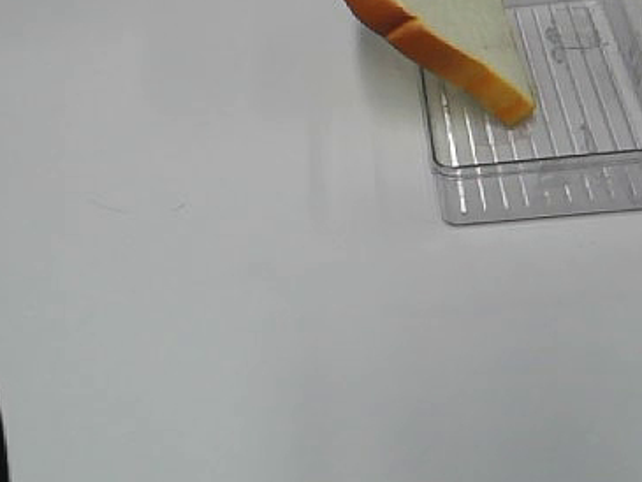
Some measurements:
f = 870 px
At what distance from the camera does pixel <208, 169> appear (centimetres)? about 48.7 centimetres
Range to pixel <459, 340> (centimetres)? about 40.5 centimetres
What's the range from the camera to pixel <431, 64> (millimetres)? about 446 millimetres
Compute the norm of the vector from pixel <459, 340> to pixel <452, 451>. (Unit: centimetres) about 5.5 centimetres
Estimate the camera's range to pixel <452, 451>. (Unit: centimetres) about 37.1 centimetres
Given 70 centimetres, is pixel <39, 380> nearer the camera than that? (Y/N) Y
